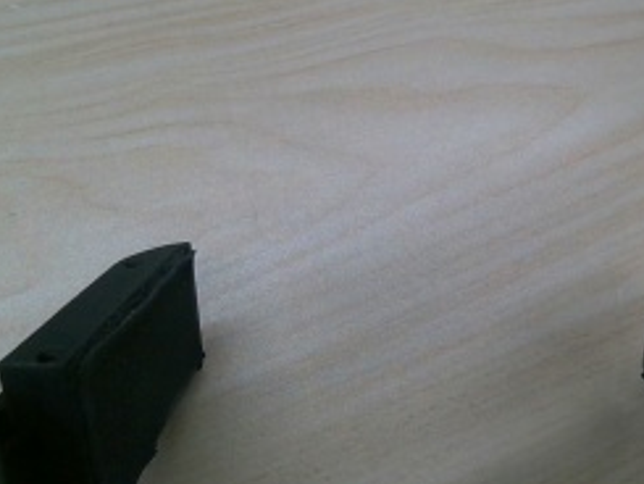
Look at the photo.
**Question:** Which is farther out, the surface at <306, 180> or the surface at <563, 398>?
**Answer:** Of the surface at <306, 180> and the surface at <563, 398>, the one farther from the camera is the surface at <306, 180>.

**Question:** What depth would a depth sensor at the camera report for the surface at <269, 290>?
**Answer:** Measured from the camera, the surface at <269, 290> is 4.4 in away.

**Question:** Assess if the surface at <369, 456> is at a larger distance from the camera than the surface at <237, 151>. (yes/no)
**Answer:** No

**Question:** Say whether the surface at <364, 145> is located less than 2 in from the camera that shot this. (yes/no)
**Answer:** No

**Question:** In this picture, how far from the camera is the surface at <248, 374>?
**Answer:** Seen from the camera, the surface at <248, 374> lies at a depth of 4.1 in.

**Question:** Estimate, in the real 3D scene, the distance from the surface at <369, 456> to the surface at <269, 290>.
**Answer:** Taking depth into account, the surface at <369, 456> and the surface at <269, 290> are 1.4 in apart.

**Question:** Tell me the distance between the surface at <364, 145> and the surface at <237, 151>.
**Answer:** As the crow flies, the surface at <364, 145> to the surface at <237, 151> is 1.1 in.

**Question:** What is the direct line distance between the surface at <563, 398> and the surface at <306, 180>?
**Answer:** The distance from the surface at <563, 398> to the surface at <306, 180> is 2.7 in.

